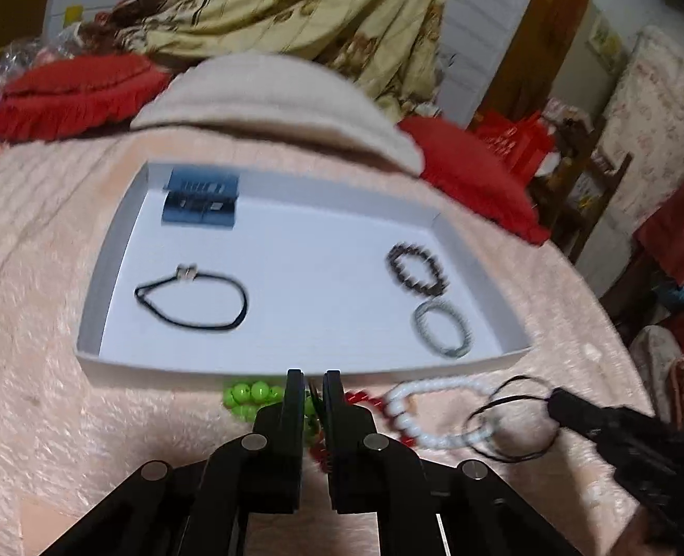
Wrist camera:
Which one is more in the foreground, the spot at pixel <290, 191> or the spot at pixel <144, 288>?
spot at pixel <144, 288>
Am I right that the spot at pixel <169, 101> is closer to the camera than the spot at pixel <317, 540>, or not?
No
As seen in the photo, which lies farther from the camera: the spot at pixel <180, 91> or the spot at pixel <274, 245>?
spot at pixel <180, 91>
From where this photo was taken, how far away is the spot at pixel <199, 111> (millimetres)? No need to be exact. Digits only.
350
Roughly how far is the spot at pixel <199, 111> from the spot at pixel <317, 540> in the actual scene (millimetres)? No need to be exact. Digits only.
452
